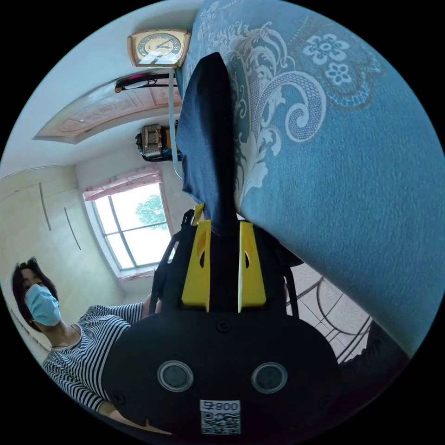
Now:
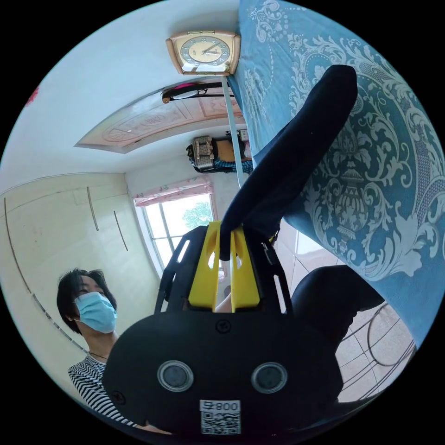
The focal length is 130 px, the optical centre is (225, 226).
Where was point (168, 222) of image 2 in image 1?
[118, 216]
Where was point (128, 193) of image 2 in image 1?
[78, 187]
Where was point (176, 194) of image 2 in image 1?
[125, 185]
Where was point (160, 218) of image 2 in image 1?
[110, 211]
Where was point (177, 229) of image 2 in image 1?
[129, 223]
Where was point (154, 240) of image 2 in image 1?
[105, 236]
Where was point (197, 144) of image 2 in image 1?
[146, 133]
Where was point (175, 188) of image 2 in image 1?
[124, 178]
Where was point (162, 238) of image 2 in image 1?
[113, 234]
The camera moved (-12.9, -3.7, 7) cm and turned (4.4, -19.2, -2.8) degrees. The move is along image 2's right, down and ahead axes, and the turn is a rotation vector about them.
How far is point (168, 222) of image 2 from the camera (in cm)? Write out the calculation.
In image 1: (118, 216)
Lens distortion: too large to triangulate
Depth by eye ≈ 347.6 cm
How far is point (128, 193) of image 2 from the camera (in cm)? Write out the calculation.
In image 1: (78, 187)
Lens distortion: too large to triangulate
Depth by eye ≈ 297.4 cm
